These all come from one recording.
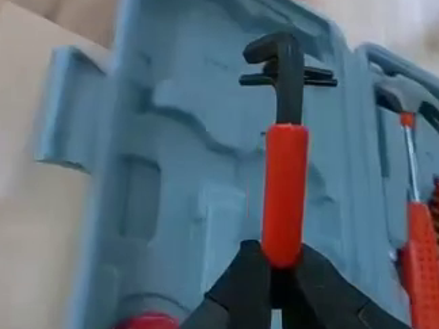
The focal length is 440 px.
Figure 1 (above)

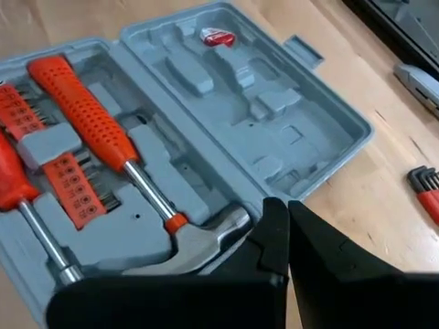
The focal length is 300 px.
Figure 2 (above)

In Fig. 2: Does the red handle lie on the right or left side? left
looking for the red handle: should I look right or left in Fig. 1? right
